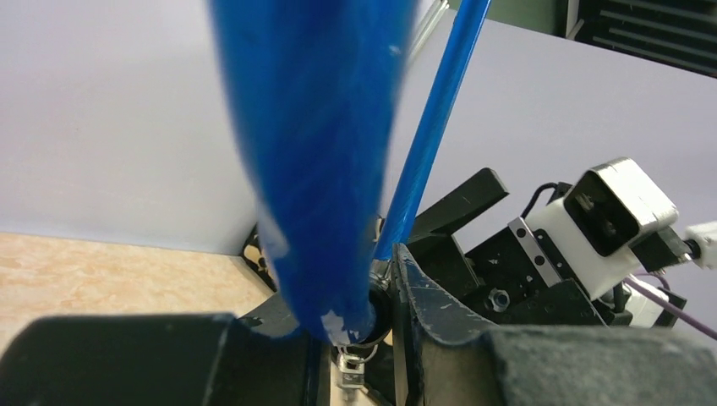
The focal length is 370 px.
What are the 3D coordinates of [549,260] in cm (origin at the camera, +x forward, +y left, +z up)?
(22.3, -11.3, -3.5)

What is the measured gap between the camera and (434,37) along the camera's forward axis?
42.52 inches

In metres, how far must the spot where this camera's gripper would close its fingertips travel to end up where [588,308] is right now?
0.136

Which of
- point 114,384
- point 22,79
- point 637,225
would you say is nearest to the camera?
point 114,384

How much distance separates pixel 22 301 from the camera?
473 millimetres

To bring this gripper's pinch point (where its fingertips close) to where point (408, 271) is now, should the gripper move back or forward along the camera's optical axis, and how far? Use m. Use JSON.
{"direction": "back", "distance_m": 0.040}

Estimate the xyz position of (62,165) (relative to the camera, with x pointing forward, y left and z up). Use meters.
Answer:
(0.605, 0.506, 0.063)

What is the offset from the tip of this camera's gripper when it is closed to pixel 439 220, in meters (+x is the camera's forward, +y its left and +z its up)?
(0.083, -0.048, 0.008)

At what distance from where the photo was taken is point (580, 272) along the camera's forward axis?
21.6cm

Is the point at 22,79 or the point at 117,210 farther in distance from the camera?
the point at 117,210

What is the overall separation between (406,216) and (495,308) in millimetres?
111

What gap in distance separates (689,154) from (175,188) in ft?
3.548

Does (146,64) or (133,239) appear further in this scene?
(133,239)

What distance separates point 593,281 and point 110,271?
71.0 centimetres

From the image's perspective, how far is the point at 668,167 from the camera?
0.760 m

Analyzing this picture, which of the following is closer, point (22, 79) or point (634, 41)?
point (22, 79)

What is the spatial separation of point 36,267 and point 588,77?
1.144m

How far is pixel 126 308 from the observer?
0.570m

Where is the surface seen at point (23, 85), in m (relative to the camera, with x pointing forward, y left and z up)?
(0.522, 0.492, 0.169)

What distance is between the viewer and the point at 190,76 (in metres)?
0.690

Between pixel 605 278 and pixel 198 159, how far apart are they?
2.553 feet

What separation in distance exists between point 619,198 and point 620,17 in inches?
99.04

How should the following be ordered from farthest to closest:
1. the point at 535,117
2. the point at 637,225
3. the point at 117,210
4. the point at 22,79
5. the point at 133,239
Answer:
the point at 535,117
the point at 133,239
the point at 117,210
the point at 22,79
the point at 637,225

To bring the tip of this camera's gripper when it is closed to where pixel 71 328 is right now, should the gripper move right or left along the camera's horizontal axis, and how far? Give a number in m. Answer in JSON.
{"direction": "left", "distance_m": 0.027}

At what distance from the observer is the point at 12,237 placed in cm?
56.6

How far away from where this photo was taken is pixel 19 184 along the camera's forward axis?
573 mm

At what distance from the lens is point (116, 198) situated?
2.288 ft
